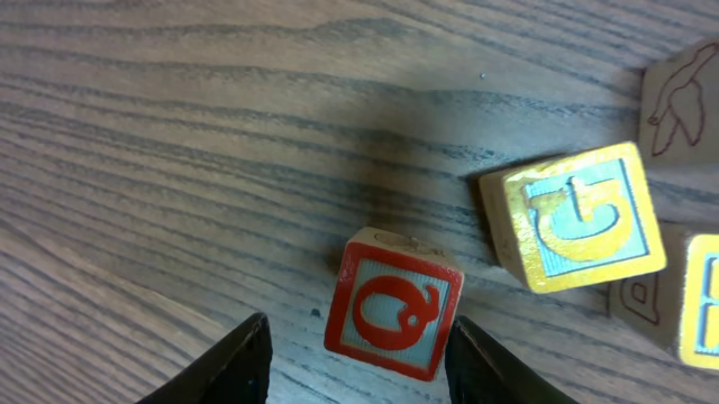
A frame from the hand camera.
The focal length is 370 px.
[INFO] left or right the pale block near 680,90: Right
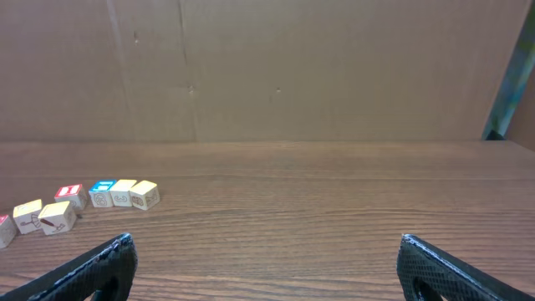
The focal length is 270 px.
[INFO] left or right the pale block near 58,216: Left
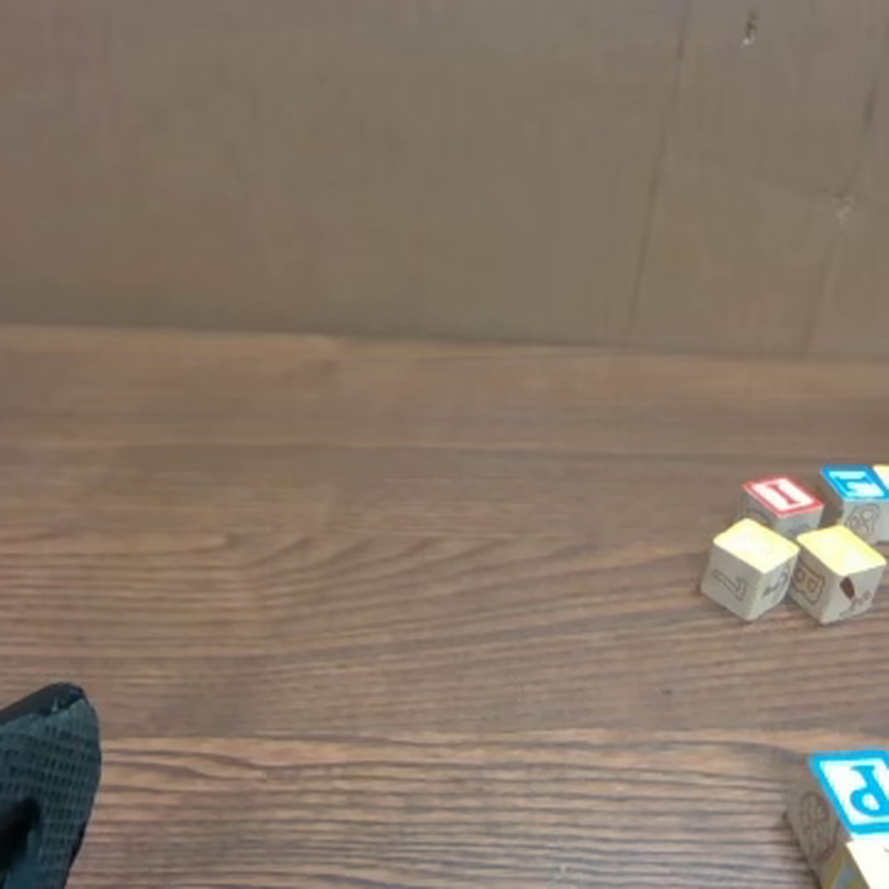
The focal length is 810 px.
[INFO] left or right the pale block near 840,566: Right
